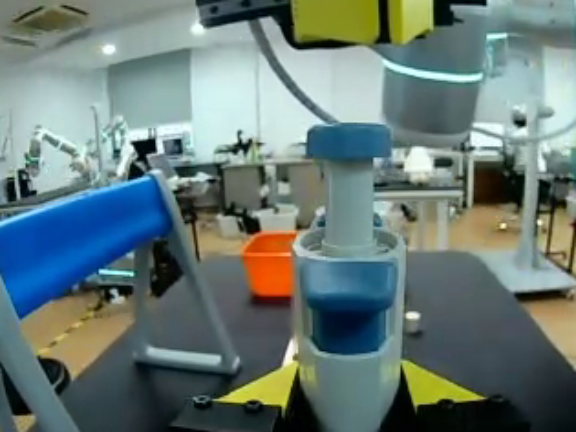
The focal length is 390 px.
Query: Tell me the distance from the viewpoint to the pipette near x=346, y=401. Answer in meters. Format: JSON
Result: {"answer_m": 0.09}
Query: Does the camera see point x=116, y=357 from a shorter distance than point x=156, y=116? Format: JSON
Result: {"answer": true}
Query: Give me the direct distance from the pipette near x=346, y=401 to point x=116, y=357. Answer in meters. Format: JSON
Result: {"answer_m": 0.55}
Query: What's the distance to point x=542, y=346 from the camera position? Answer in meters. Format: JSON
Result: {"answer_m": 0.45}
Query: Is point x=306, y=204 at a shallower depth than point x=194, y=125? Format: JSON
Result: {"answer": true}
Query: Please verify whether the lens is less than 1.1 m from point x=66, y=341. Format: JSON
Result: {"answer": false}
